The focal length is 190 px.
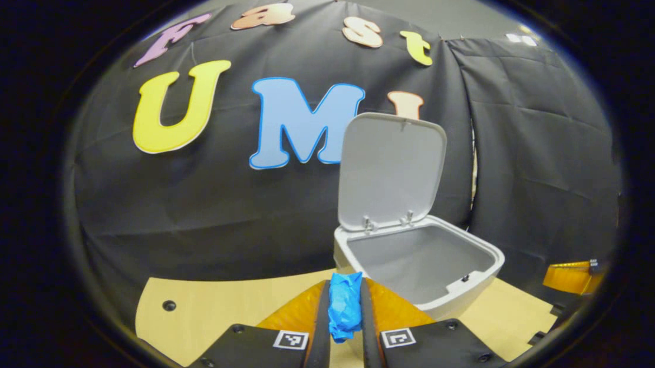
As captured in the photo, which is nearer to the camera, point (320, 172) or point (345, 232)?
point (345, 232)

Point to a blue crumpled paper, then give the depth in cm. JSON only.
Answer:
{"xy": [344, 309], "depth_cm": 8.8}

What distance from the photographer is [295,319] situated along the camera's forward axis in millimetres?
73

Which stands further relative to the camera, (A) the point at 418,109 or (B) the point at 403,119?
(A) the point at 418,109

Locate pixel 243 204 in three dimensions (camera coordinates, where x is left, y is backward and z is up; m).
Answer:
(0.242, -0.502, -0.061)

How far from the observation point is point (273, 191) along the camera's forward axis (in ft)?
1.725

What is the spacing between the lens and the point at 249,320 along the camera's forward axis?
0.999ft

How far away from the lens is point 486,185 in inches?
22.21

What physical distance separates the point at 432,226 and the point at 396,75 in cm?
66.9

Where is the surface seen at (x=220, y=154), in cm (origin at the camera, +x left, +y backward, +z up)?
(29.4, -45.6, 9.7)

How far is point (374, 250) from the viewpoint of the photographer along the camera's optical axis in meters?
0.311

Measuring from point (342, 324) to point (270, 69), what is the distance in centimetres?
64.7

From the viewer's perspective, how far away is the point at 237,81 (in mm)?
431

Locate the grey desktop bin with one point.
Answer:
(471, 291)

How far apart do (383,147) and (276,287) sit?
0.486m

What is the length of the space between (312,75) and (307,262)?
710 mm

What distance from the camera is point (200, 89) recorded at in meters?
0.384

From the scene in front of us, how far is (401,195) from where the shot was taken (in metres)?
0.312

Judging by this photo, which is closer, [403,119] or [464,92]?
[403,119]
